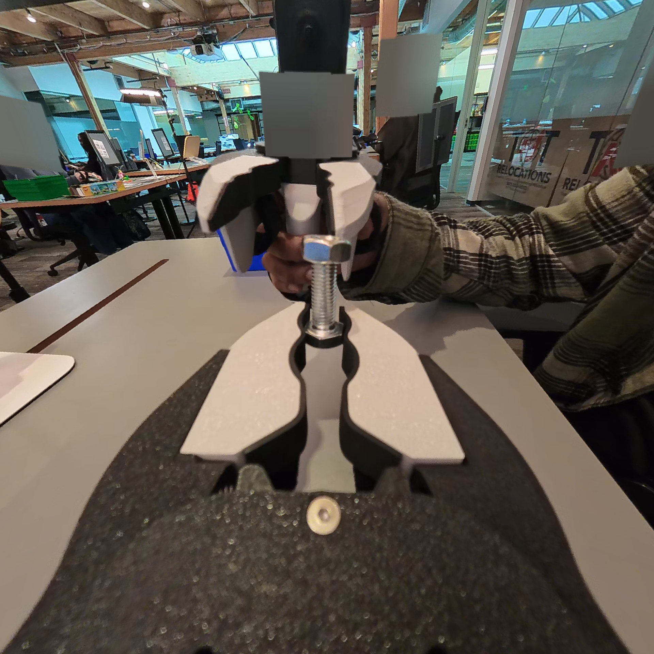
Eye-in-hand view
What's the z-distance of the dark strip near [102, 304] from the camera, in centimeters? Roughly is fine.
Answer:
46 cm
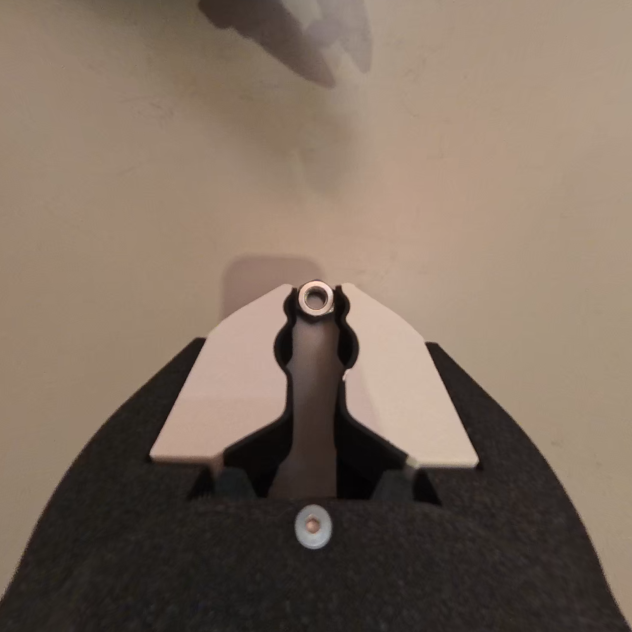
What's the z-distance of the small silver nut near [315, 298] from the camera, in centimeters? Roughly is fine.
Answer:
15 cm
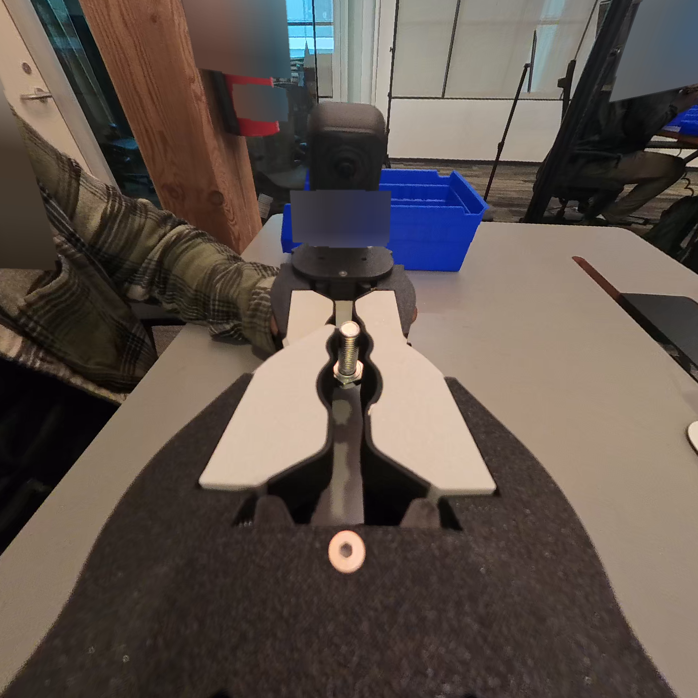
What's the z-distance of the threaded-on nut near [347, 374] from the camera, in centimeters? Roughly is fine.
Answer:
15 cm
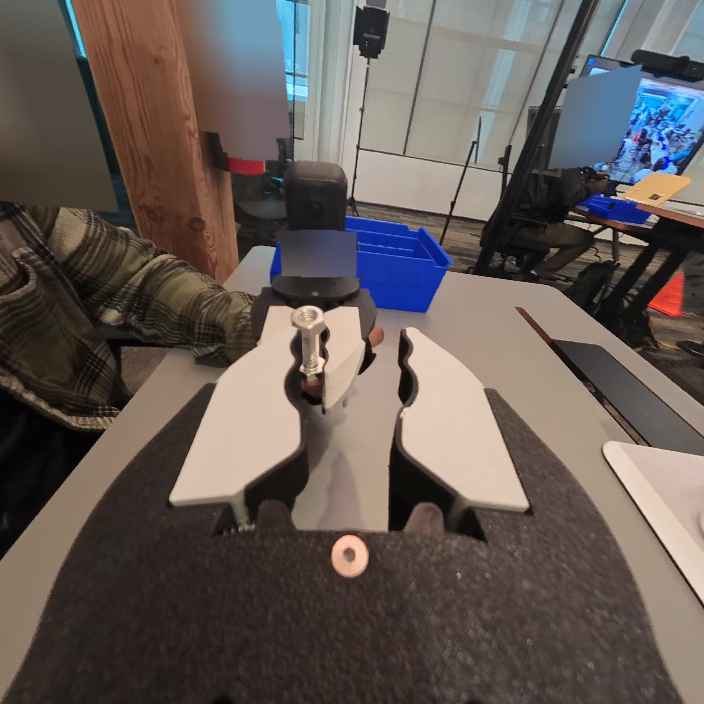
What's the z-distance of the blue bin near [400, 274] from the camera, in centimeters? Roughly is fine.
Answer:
49 cm
